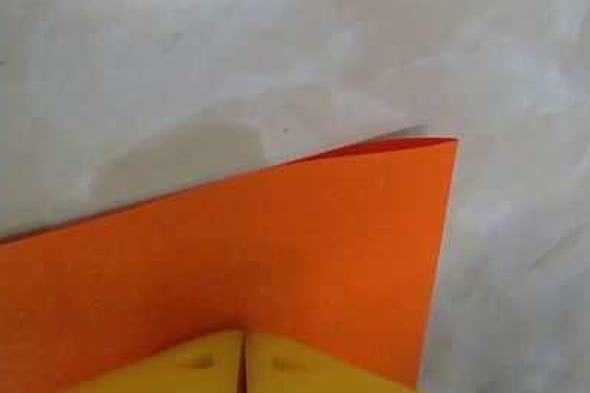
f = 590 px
the sheet seen at (143, 261) from gripper fingertips - 0.029m
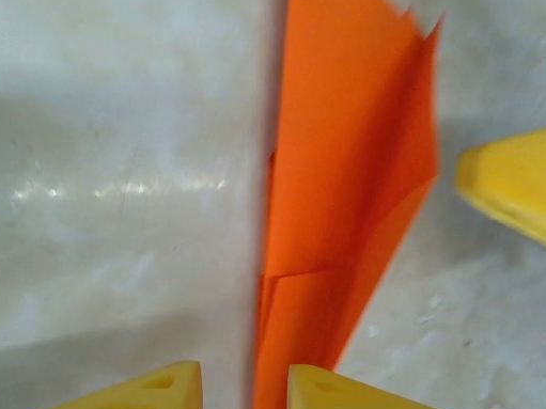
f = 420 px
the paper seen at (334, 185) from gripper fingertips - 0.082m
